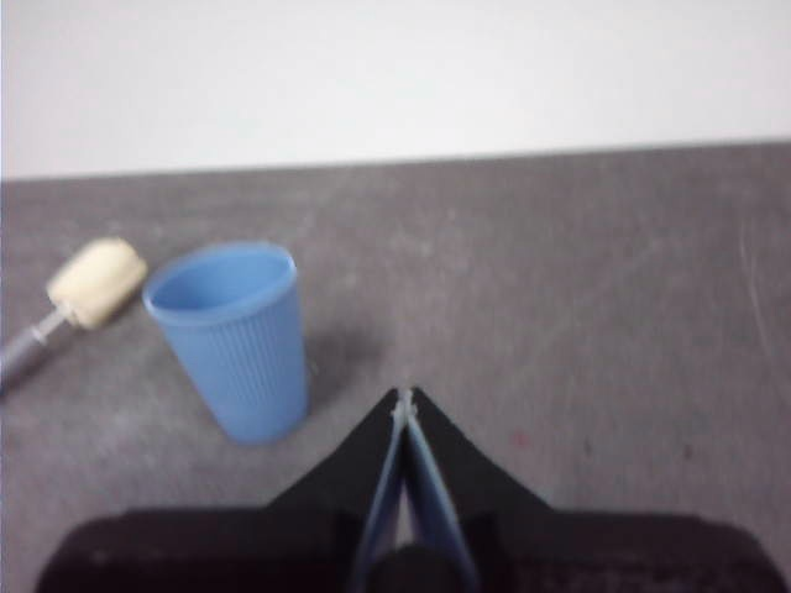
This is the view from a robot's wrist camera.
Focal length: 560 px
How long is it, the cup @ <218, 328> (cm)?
12.2
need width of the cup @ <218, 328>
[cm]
7.2
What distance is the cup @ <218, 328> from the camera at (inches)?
11.1
